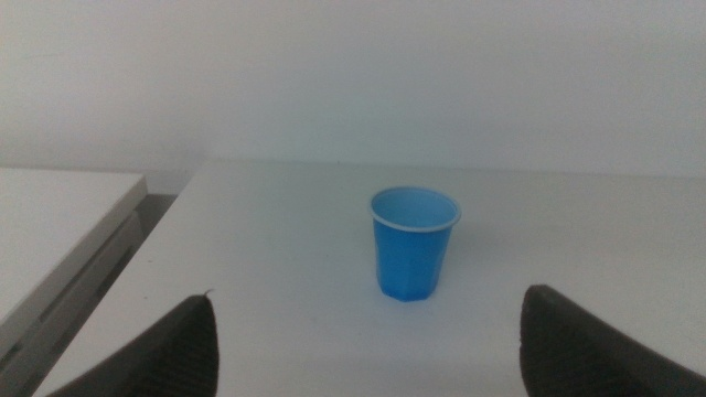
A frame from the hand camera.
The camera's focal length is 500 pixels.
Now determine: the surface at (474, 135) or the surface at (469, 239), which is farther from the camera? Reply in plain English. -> The surface at (474, 135) is further.
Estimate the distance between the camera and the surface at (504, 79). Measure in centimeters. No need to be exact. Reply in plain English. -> The camera is 59 centimetres from the surface at (504, 79).
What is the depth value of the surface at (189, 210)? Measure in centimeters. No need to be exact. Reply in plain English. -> Close to 52 centimetres.
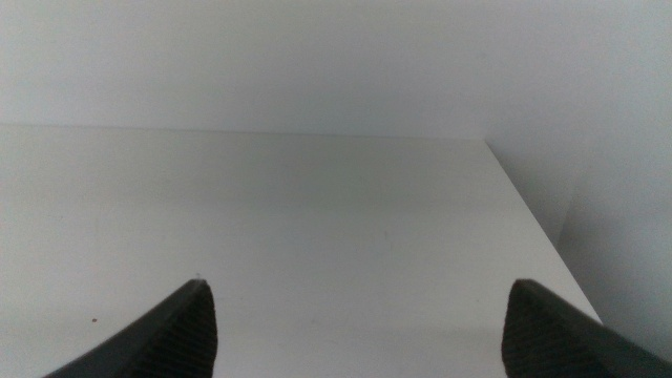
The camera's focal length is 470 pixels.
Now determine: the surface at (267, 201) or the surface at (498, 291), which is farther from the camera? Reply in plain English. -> The surface at (267, 201) is further.
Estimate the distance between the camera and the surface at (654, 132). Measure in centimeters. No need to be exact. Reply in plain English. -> The camera is 55 centimetres from the surface at (654, 132).
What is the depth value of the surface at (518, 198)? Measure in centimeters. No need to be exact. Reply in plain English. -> Close to 52 centimetres.
